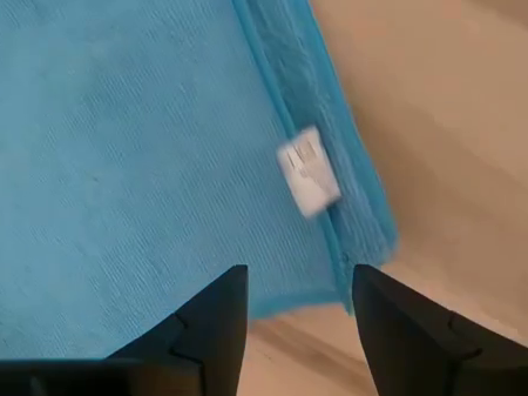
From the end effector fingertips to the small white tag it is 0.042 m.
